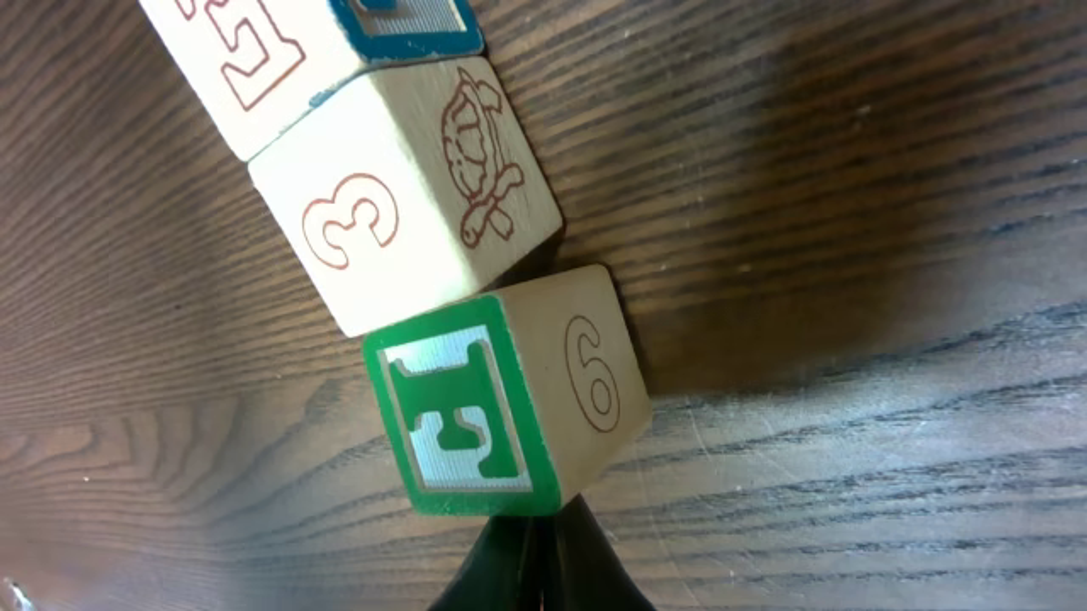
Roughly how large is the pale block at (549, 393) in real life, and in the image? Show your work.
True span: about 4.4 cm
Endpoints: (390, 443), (637, 366)
Apparent span = sqrt((637 - 390)^2 + (443 - 366)^2) = 259 px
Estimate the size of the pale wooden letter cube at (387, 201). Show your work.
True span: about 4.1 cm
Endpoints: (297, 255), (519, 124)
Apparent span = sqrt((519 - 297)^2 + (255 - 124)^2) = 258 px
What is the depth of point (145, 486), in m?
0.25
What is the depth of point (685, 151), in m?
0.08
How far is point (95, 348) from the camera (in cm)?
20.8
